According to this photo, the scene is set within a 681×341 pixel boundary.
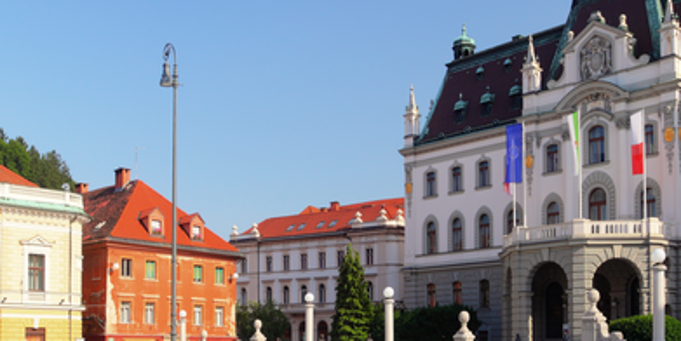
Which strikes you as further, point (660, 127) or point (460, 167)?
point (460, 167)

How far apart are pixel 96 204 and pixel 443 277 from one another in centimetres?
2456

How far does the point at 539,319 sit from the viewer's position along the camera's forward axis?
54756 millimetres

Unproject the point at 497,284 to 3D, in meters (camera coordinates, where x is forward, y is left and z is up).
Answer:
(61.29, -9.84, -7.18)

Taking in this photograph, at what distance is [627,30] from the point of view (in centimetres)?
5476

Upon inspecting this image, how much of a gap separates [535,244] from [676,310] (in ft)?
25.8

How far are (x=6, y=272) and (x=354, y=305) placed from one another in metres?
22.5

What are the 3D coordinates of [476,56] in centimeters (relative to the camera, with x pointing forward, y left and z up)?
(6866, -960, 810)

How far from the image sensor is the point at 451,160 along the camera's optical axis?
6574 cm

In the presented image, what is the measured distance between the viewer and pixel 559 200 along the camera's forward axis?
5755 cm

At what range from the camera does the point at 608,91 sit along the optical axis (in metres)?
54.5

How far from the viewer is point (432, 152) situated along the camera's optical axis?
67.1 meters

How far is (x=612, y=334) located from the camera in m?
29.3

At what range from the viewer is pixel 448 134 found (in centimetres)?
6658

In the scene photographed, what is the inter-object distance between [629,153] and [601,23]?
25.1 ft

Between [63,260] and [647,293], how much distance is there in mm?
30436

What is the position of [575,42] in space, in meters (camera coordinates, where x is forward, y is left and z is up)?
(56.70, -13.68, 7.48)

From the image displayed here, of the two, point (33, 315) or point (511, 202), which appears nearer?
point (33, 315)

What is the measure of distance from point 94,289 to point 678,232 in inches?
1333

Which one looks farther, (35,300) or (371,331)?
(371,331)

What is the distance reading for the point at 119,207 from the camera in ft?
204
